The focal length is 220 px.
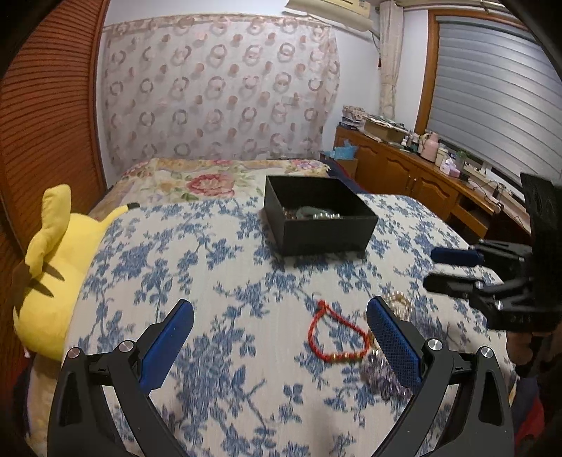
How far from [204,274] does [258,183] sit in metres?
0.952

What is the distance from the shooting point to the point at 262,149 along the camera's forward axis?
79.95 inches

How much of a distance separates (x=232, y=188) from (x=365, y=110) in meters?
1.974

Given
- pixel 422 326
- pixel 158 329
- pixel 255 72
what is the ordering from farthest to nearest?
pixel 255 72 → pixel 422 326 → pixel 158 329

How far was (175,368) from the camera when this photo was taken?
14.1 centimetres

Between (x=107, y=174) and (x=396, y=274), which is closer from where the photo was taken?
(x=396, y=274)

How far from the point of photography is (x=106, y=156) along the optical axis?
1.487 meters

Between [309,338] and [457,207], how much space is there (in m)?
1.387

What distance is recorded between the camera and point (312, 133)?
2034 mm

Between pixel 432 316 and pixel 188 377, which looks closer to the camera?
pixel 188 377

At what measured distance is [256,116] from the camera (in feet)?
5.942

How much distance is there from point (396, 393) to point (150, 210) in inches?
16.47

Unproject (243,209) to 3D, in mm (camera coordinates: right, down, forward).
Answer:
(-61, -49, 348)

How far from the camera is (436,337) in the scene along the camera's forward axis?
0.181 meters

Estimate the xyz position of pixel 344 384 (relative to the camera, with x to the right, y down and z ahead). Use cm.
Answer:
(5.3, 12.2, 14.7)

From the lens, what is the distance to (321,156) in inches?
81.42

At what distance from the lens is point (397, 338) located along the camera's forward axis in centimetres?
7.5

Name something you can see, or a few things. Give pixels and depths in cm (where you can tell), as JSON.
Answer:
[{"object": "pale bead bracelet", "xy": [399, 302]}, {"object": "cluttered wooden cabinet", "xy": [404, 169], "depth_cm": 137.8}, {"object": "purple bead bracelet", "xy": [379, 378]}, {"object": "black open box", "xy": [316, 236], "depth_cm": 25.5}, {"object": "yellow plush toy", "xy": [53, 267]}, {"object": "red cord bracelet", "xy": [310, 334]}]
